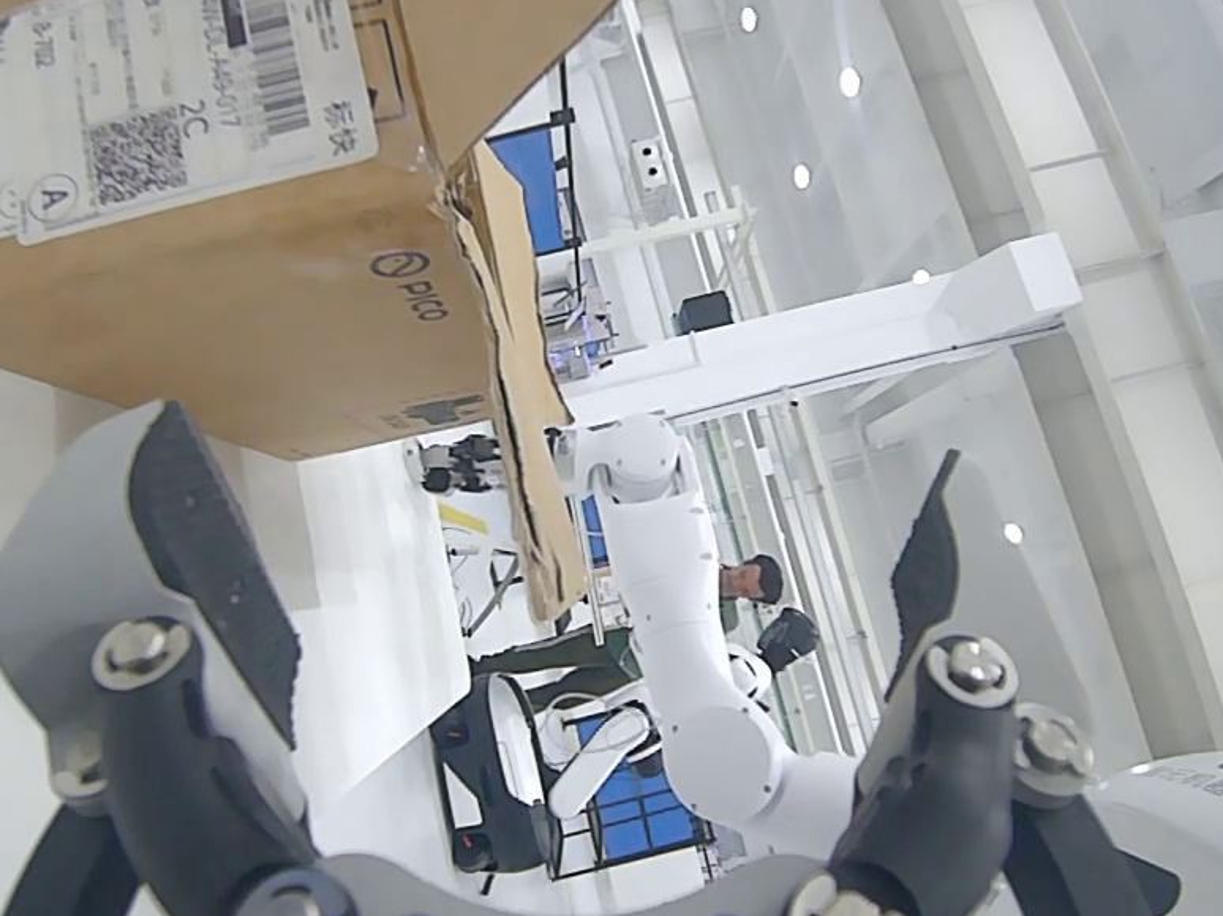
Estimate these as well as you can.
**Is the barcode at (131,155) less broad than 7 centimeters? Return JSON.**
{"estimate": true}

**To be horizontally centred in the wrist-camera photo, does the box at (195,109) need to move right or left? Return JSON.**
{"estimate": "right"}

